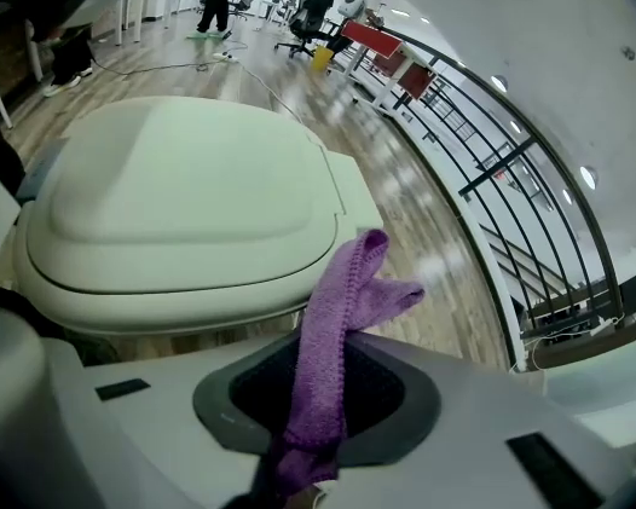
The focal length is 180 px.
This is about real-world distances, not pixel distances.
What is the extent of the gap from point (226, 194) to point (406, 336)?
74.1 cm

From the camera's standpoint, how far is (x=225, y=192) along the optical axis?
0.336 feet

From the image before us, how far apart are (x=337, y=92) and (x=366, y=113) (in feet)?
1.24

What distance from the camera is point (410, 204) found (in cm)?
103.6

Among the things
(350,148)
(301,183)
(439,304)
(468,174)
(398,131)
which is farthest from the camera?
(398,131)

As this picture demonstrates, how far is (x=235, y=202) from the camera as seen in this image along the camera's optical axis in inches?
4.07

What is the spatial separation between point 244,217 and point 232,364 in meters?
0.08

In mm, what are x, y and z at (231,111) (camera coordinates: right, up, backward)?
(-83, 134, -135)

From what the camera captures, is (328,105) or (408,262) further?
(328,105)

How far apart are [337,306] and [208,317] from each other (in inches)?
2.71

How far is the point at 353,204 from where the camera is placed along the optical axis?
0.16m

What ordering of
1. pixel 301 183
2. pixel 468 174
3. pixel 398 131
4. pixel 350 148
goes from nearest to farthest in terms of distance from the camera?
pixel 301 183, pixel 350 148, pixel 468 174, pixel 398 131

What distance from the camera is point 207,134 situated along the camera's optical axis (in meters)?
0.12

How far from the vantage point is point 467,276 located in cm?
103.8

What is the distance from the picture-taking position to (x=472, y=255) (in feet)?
3.99

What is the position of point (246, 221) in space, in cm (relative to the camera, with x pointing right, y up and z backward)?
(-4.2, 1.9, -10.3)

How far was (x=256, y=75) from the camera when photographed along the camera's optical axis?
1.00m

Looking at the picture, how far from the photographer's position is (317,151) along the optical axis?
16.4 cm

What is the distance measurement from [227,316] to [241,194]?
0.240 feet

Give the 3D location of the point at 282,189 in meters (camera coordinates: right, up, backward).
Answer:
(-0.026, 0.046, -0.124)

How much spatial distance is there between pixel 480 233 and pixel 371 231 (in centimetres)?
187.3

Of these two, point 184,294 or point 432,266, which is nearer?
point 184,294

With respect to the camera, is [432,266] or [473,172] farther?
[473,172]
